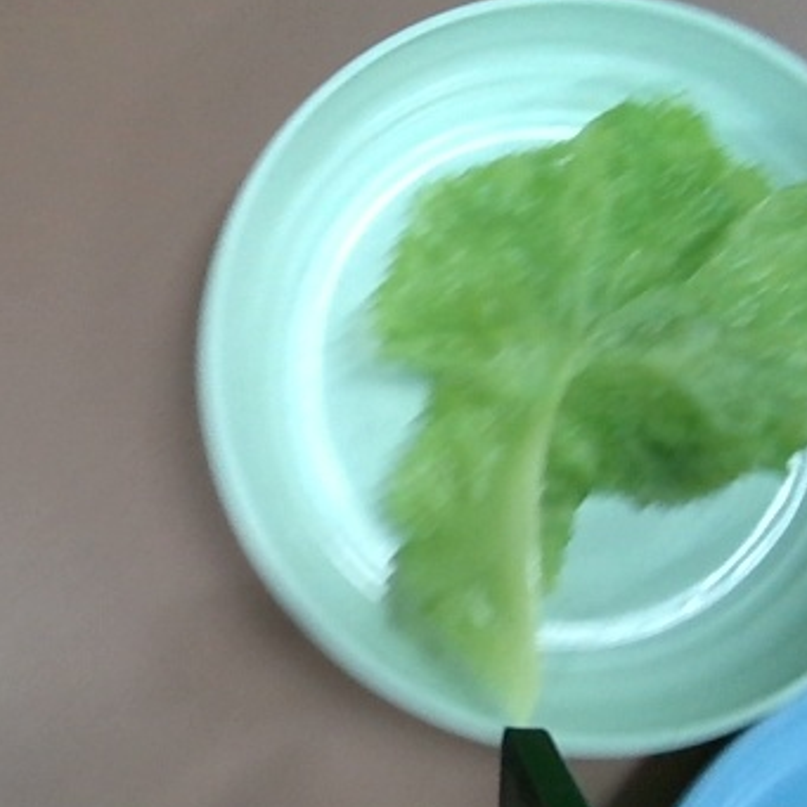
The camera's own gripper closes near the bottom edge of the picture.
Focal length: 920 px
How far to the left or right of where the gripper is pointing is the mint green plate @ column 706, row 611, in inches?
right 4.7

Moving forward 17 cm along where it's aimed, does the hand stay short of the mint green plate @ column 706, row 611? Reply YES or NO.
NO

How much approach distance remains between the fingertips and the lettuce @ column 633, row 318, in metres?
0.080

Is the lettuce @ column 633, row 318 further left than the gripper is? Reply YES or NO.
NO

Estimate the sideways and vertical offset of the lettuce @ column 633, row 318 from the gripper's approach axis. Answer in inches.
right 3.9 and up 3.4

